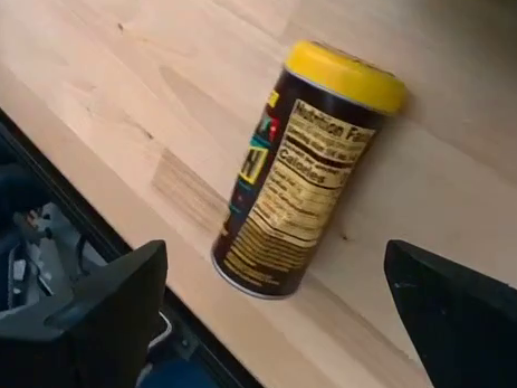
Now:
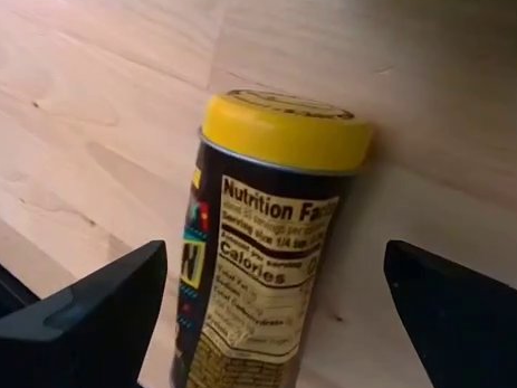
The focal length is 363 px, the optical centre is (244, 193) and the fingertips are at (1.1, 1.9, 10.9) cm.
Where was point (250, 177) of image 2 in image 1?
[319, 102]
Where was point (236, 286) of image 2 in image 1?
[285, 183]
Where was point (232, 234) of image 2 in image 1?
[292, 144]
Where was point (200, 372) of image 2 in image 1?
[241, 246]
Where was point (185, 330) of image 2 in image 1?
[235, 215]
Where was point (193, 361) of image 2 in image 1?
[237, 238]
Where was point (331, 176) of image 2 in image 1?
[376, 112]
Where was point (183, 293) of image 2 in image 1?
[240, 186]
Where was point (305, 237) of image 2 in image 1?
[346, 152]
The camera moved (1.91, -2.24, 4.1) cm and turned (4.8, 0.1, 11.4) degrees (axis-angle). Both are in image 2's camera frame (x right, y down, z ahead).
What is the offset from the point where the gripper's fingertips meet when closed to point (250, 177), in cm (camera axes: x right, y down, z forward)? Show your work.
Same point in image 1: (319, 102)
Lens distortion: small
With the camera's turn undone = (319, 102) rotated by (-4.8, -0.1, -11.4) degrees = (301, 121)
Disparity in y = 121 - 177 = -56 px
Pixels from centre = 121 - 193 = -72 px
Depth = (focal length · move down - pixels from centre · move ahead) / disparity = (363 · (-2.24) - (-72) · 4.1) / (-56) = (-813.12 - (-295.2)) / (-56) = -517.92 / (-56) = 9.2 cm
Right of the camera = (x - centre x) · depth / focal length = (250 - 244) · 9.2 / 363 = 0.2 cm
Down from the camera = (y - centre y) · depth / focal length = (177 - 193) · 9.2 / 363 = -0.4 cm
From the fingertips = (right, down, depth) - fingertips = (0.2, -0.4, 9.2) - (1.1, 1.9, 10.9) = (-0.9, -2.3, -1.7) cm
Between the fingers? no
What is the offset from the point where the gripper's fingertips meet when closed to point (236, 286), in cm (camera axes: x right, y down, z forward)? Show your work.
Same point in image 1: (285, 183)
Lens distortion: small
With the camera's turn undone = (285, 183) rotated by (-4.8, -0.1, -11.4) degrees = (285, 205)
Disparity in y = 205 - 286 = -81 px
Pixels from centre = 205 - 193 = 12 px
Depth = (focal length · move down - pixels from centre · move ahead) / disparity = (363 · (-2.24) - 12 · 4.1) / (-81) = (-813.12 - 49.2) / (-81) = -862.32 / (-81) = 10.6 cm
Right of the camera = (x - centre x) · depth / focal length = (236 - 244) · 10.6 / 363 = -0.2 cm
Down from the camera = (y - centre y) · depth / focal length = (286 - 193) · 10.6 / 363 = 2.7 cm
From the fingertips = (right, down, depth) - fingertips = (-0.2, 2.7, 10.6) - (1.1, 1.9, 10.9) = (-1.3, 0.8, -0.3) cm
Between the fingers? yes
